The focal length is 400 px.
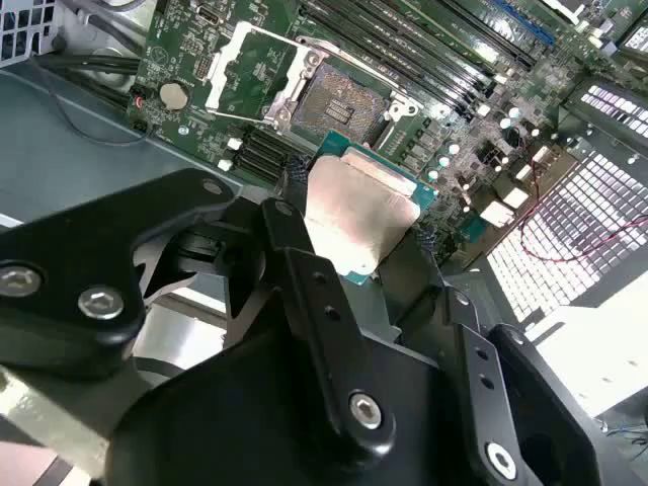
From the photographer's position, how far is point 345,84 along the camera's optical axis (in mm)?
291

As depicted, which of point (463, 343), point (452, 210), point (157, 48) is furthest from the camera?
point (452, 210)

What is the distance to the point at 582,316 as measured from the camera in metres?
0.235

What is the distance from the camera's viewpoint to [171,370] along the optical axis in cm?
36.5

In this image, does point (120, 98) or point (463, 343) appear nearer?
point (463, 343)

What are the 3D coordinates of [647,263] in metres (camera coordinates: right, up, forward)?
(0.176, -0.012, 0.215)

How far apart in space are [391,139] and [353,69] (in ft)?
0.201

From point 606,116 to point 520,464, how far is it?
0.892 feet

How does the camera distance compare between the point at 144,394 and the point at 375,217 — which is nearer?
the point at 144,394

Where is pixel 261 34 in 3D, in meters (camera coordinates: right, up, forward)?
(-0.042, 0.143, 0.276)

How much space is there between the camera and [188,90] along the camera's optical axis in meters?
0.299

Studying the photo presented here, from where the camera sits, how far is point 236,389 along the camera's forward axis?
62 millimetres

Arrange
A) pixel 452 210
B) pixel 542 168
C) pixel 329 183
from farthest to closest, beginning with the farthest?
1. pixel 452 210
2. pixel 542 168
3. pixel 329 183

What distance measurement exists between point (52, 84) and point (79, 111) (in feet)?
0.095

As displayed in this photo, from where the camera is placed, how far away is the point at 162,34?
0.278 metres

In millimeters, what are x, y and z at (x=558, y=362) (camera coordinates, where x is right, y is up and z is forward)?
(154, -80, 259)

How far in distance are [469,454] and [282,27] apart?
0.281 metres

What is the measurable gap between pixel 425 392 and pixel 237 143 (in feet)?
0.852

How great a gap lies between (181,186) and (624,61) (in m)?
0.257

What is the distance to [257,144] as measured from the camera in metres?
0.319

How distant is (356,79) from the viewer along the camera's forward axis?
28.9 centimetres

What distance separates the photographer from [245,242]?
10.5 centimetres

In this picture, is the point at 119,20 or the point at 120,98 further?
the point at 120,98
